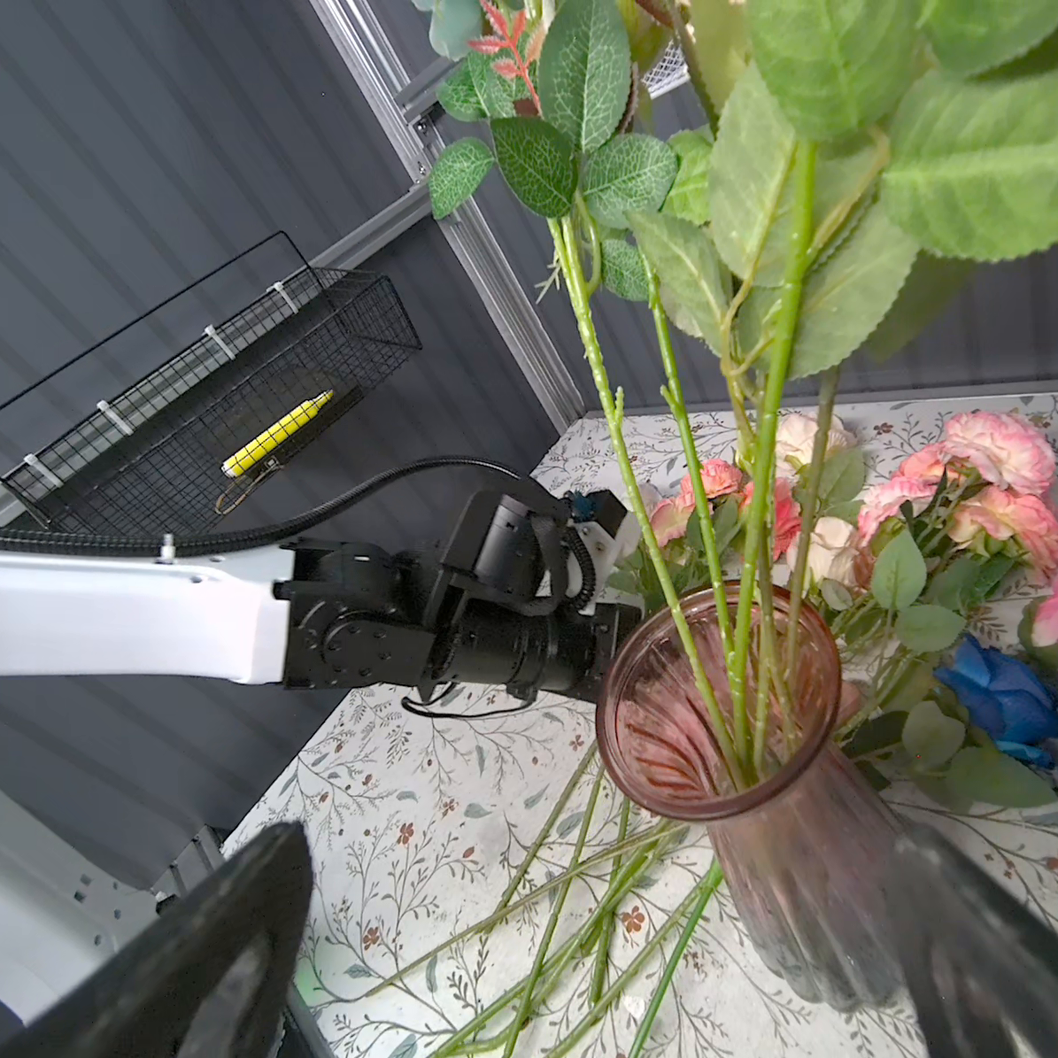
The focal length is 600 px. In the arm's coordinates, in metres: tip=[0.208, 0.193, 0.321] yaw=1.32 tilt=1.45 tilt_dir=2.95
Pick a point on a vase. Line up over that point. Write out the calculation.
Vase: at (799, 831)
Going straight down, the gripper lands: below the image
Error right in the image ≈ 0.008 m
Error up in the image ≈ 0.083 m
Image right, in the arm's axes = (cos(yaw), sin(yaw)) = (cos(1.32), sin(1.32)) = (0.248, 0.969)
Image up, in the arm's axes = (-sin(yaw), cos(yaw)) = (-0.969, 0.248)
Move = error right * image right + error up * image up = 0.008 * (0.248, 0.969) + 0.083 * (-0.969, 0.248) = (-0.078, 0.028) m
Target = tip + move = (0.208, 0.193) + (-0.078, 0.028) = (0.130, 0.221) m
Length of the move = sqrt((-0.078)^2 + 0.028^2) = 0.083 m
Lined up before the move (within 0.02 m)? 0.083 >= 0.02, so no
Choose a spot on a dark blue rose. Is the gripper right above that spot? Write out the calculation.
Dark blue rose: at (1006, 698)
Going straight down, the gripper lands: below the image
Error right in the image ≈ 0.122 m
Error up in the image ≈ 0.171 m
Image right, in the arm's axes = (cos(yaw), sin(yaw)) = (cos(1.32), sin(1.32)) = (0.248, 0.969)
Image up, in the arm's axes = (-sin(yaw), cos(yaw)) = (-0.969, 0.248)
Move = error right * image right + error up * image up = 0.122 * (0.248, 0.969) + 0.171 * (-0.969, 0.248) = (-0.135, 0.161) m
Target = tip + move = (0.208, 0.193) + (-0.135, 0.161) = (0.073, 0.354) m
Length of the move = sqrt((-0.135)^2 + 0.161^2) = 0.210 m
Lined up (within 0.02 m)? 0.210 >= 0.02, so no
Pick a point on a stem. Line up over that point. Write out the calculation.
Stem: at (563, 234)
Going straight down, the gripper lands: below the image
Error right in the image ≈ 0.007 m
Error up in the image ≈ 0.202 m
Image right, in the arm's axes = (cos(yaw), sin(yaw)) = (cos(1.32), sin(1.32)) = (0.248, 0.969)
Image up, in the arm's axes = (-sin(yaw), cos(yaw)) = (-0.969, 0.248)
Move = error right * image right + error up * image up = 0.007 * (0.248, 0.969) + 0.202 * (-0.969, 0.248) = (-0.194, 0.057) m
Target = tip + move = (0.208, 0.193) + (-0.194, 0.057) = (0.014, 0.250) m
Length of the move = sqrt((-0.194)^2 + 0.057^2) = 0.202 m
Lined up before the move (within 0.02 m)? 0.202 >= 0.02, so no
